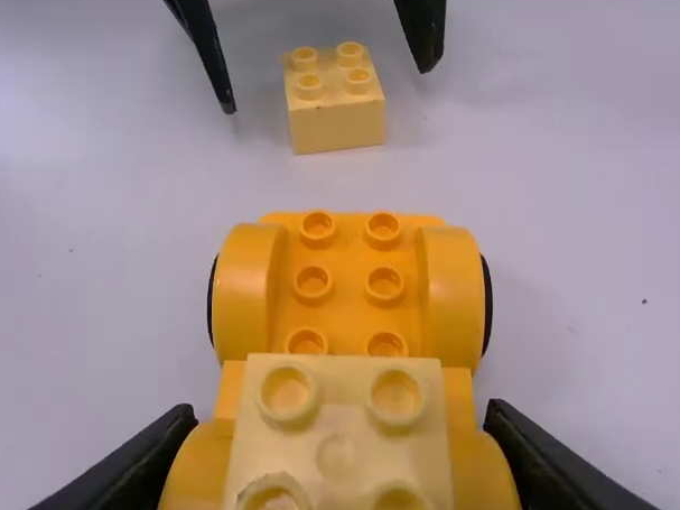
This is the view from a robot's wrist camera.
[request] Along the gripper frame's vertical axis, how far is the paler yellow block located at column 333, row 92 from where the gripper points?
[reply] 0.06 m up
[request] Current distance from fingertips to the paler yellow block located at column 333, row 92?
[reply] ~0.10 m
